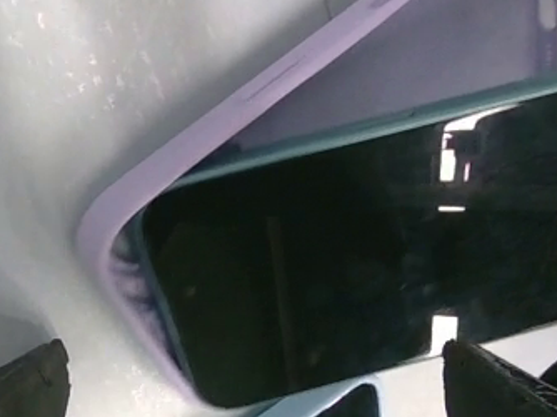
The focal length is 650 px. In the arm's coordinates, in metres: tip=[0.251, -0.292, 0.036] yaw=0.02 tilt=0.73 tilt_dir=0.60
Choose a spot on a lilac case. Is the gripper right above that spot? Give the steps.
Lilac case: pixel (461, 22)
Going straight down, the gripper lands at: (223, 325)
Gap right in the picture: about 0.096 m
Gap up in the picture: about 0.058 m
Picture right, in the arm's axes = (cos(yaw), sin(yaw)) = (cos(0.02), sin(0.02)) = (1.000, 0.020)
Picture up, in the arm's axes = (-sin(yaw), cos(yaw)) = (-0.020, 1.000)
Move = gap right * picture right + gap up * picture up = 0.096 * (1.000, 0.020) + 0.058 * (-0.020, 1.000) = (0.095, 0.060) m
Goal = tip + move = (0.251, -0.292) + (0.095, 0.060) = (0.346, -0.232) m
Length of the move = sqrt(0.095^2 + 0.060^2) = 0.112 m
Lined up (within 0.02 m)? 0.112 >= 0.02, so no
